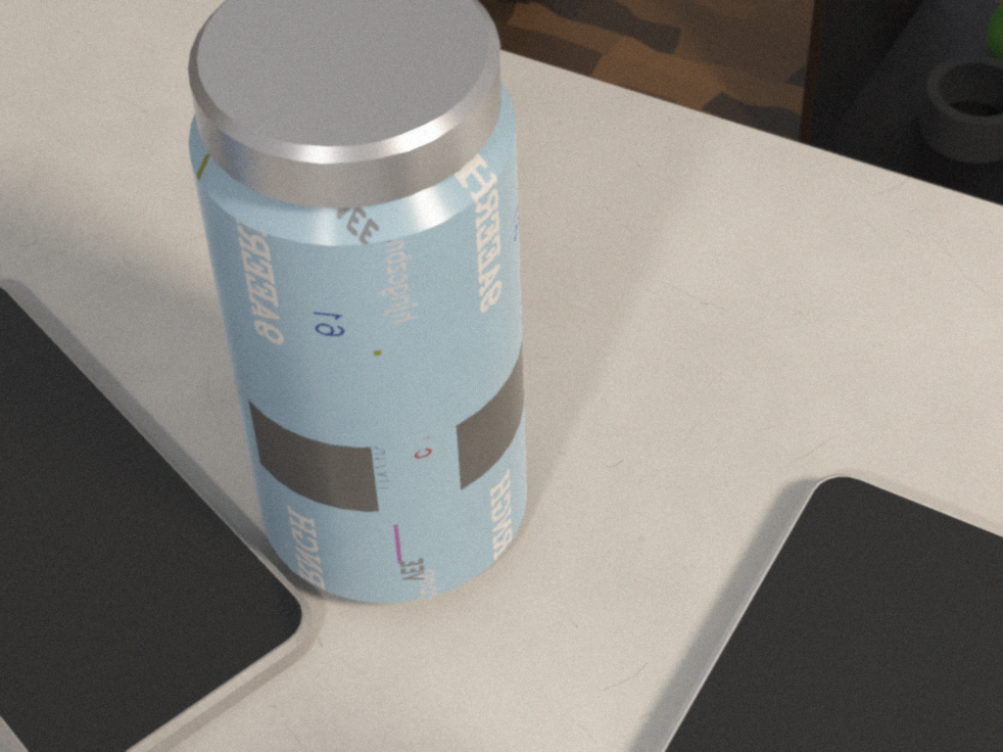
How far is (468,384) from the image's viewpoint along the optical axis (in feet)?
1.331

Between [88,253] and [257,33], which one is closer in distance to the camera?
[257,33]

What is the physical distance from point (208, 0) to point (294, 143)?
26.3 cm

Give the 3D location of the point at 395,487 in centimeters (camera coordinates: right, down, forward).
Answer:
(-2.2, 2.3, 41.9)

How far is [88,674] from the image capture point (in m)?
0.438

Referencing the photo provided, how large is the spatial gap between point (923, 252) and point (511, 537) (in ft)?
0.469

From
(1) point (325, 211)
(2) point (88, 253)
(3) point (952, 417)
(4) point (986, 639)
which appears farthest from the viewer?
(2) point (88, 253)

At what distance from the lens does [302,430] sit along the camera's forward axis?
0.409 m

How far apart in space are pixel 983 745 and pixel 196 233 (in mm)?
244

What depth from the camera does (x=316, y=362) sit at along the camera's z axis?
391 millimetres

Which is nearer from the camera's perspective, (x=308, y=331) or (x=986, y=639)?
(x=308, y=331)

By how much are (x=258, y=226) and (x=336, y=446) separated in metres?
0.060

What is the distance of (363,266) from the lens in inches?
14.52

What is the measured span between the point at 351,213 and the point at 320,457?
6.9 centimetres

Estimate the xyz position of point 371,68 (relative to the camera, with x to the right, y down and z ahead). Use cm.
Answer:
(-2.3, -5.6, 36.5)

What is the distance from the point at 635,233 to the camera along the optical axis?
0.532 m

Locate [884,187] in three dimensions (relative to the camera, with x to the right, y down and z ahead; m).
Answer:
(0.103, -0.051, 0.541)

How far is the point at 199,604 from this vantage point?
1.474 ft

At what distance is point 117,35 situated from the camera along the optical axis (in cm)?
59.1

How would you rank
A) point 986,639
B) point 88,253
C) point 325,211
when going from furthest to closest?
point 88,253 → point 986,639 → point 325,211

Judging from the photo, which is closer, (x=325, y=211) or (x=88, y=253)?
(x=325, y=211)

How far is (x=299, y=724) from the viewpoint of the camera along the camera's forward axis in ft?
1.437

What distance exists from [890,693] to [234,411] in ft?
0.568
